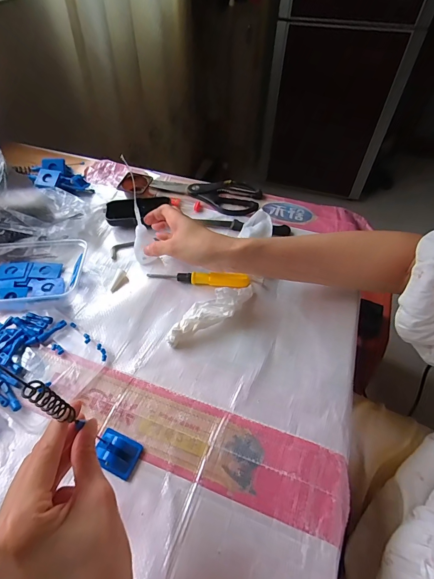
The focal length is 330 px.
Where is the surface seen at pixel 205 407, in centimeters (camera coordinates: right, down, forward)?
(-1.4, 12.7, 36.1)

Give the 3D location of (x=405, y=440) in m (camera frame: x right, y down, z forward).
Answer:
(0.249, 0.201, 0.460)

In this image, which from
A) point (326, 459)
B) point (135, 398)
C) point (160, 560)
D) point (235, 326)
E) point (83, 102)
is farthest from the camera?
point (83, 102)

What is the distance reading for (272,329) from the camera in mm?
424

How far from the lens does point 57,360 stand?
0.389 m

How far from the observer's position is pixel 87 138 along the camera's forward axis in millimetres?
1074

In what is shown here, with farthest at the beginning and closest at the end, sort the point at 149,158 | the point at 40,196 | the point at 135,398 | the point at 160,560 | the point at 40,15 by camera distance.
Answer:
1. the point at 149,158
2. the point at 40,15
3. the point at 40,196
4. the point at 135,398
5. the point at 160,560

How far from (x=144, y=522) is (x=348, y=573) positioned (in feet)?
0.870

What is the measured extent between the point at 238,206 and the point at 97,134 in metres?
0.798

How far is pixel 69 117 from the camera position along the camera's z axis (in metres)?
0.991

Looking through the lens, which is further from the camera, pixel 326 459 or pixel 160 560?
pixel 326 459

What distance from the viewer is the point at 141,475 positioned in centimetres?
32.1

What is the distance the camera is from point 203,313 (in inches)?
15.90

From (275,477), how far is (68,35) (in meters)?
1.161

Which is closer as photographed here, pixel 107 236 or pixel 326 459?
pixel 326 459

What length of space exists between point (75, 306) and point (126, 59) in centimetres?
96.8

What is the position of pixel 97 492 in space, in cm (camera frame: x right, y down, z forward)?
(-8.0, 13.4, 21.6)

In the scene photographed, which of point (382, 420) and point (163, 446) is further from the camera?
point (382, 420)

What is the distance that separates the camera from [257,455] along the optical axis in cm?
33.2

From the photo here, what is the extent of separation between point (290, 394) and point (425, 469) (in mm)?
198

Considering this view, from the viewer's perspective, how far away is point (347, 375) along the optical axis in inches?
15.52

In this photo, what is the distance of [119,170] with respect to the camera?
2.130ft

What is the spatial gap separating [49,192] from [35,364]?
0.986ft
